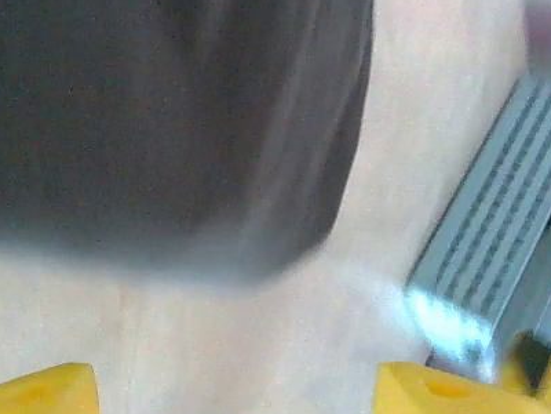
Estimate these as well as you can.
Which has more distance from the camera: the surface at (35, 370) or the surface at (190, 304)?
The more distant is the surface at (190, 304).
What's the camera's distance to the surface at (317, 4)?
Depth: 28.4 centimetres.
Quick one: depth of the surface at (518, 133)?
That's 56.6 centimetres.
